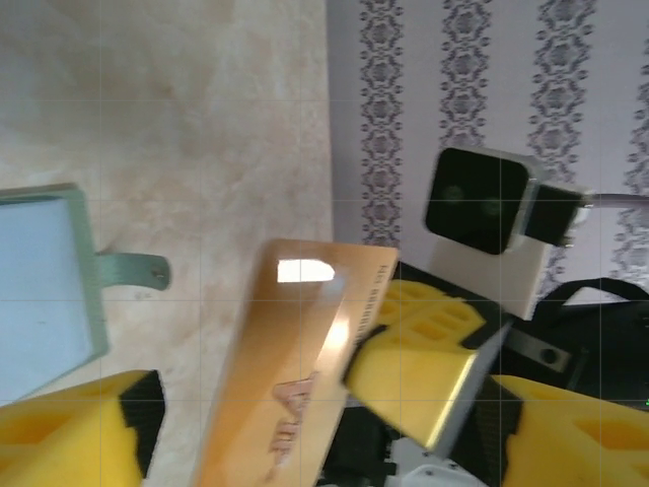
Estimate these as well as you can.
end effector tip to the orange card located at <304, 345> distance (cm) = 1
